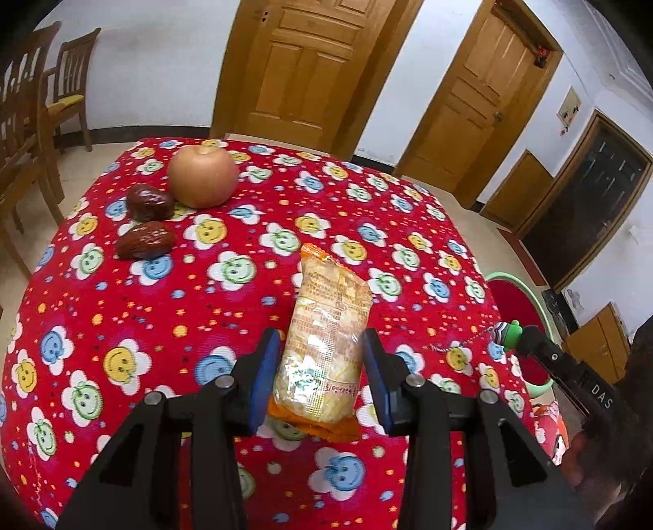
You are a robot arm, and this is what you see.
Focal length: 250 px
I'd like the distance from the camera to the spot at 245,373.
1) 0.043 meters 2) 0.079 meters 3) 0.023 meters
2) 0.079 meters
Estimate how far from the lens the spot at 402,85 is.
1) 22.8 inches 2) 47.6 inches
2) 47.6 inches
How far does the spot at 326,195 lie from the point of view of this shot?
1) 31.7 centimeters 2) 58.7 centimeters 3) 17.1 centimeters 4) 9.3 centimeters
1) 31.7 centimeters
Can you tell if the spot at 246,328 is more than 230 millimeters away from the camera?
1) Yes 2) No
2) No
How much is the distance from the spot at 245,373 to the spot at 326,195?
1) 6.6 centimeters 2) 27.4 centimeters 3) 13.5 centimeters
2) 27.4 centimeters
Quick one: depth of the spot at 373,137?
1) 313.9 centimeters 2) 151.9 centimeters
2) 151.9 centimeters
